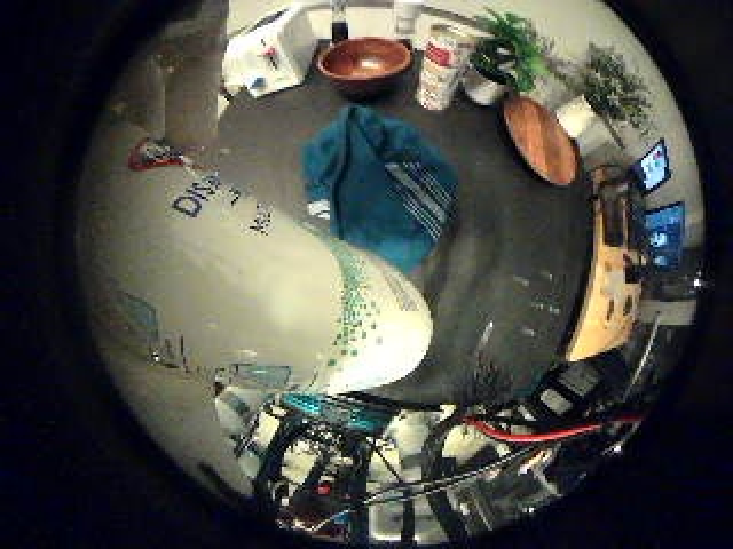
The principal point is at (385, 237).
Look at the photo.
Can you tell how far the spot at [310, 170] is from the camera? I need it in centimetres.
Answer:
28.5 cm.
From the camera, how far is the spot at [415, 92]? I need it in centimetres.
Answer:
33.0 cm.
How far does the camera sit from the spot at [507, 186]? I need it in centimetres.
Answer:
31.6 cm.
